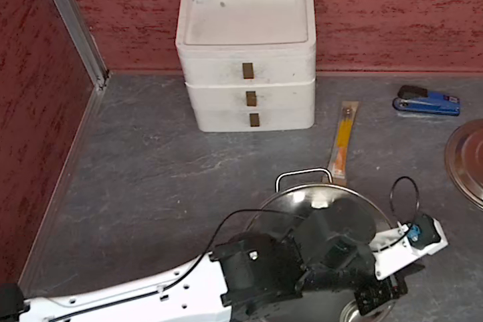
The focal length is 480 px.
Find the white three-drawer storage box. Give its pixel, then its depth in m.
(246, 47), 0.931 m
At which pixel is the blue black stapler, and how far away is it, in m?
(413, 98), 1.186 m
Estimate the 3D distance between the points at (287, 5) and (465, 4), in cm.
41.2
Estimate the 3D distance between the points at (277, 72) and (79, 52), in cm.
53.8
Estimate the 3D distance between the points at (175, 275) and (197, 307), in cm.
3.8
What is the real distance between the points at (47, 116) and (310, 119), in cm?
56.3
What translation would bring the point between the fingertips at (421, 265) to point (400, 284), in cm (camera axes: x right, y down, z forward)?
-4.4, -0.3, -8.4
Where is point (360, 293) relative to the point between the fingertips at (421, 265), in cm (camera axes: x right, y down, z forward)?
-8.8, 1.9, -5.2
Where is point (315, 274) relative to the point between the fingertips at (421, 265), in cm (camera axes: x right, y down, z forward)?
-14.4, -2.8, -12.5
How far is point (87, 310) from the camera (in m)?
0.433
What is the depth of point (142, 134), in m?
1.113
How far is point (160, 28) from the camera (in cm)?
116.7
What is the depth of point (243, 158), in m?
1.069
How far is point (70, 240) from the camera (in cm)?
95.1
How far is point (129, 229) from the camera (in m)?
0.961
